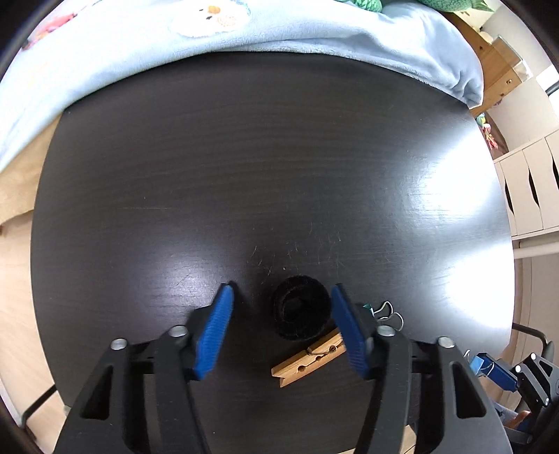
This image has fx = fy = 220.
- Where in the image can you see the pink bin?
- Can't see any pink bin
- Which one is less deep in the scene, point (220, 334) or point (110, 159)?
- Point (220, 334)
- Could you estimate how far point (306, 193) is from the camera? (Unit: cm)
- 13.8 centimeters
